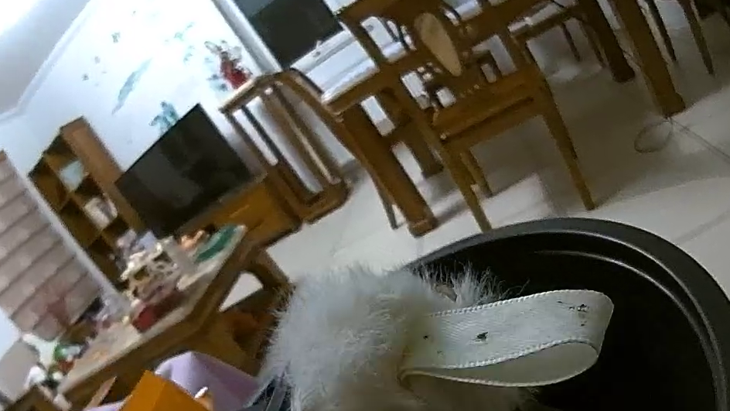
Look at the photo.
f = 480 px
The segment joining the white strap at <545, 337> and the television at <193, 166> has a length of 3.87 m.
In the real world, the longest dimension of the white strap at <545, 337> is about 0.04 m.
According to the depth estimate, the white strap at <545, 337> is 0.09 m from the camera.
